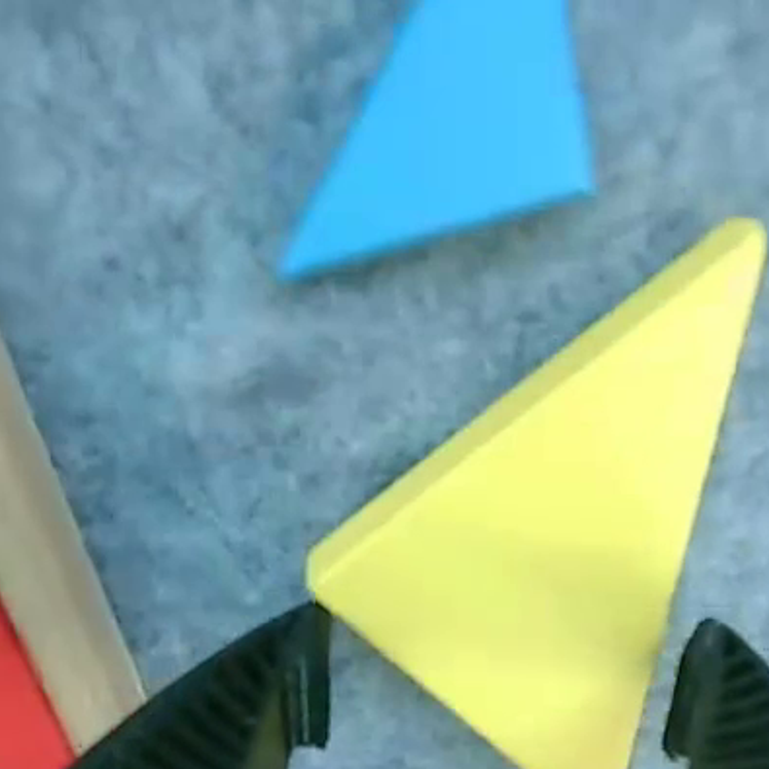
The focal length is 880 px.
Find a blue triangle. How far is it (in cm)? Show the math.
Location: (464, 127)
Opposite edges: (394, 42), (449, 232)
Span in the image = sqrt((449 - 394)^2 + (232 - 42)^2) = 198 px
Actual span: about 1.8 cm
Distance from the camera = focal length * actual span / span in the image = 880 * 1.8 / 198 = 8.0 cm
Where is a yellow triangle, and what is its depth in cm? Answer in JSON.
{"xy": [557, 516], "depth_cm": 10.8}
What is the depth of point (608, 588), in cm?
11.4
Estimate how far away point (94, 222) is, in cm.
9.9
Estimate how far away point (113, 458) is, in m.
0.114
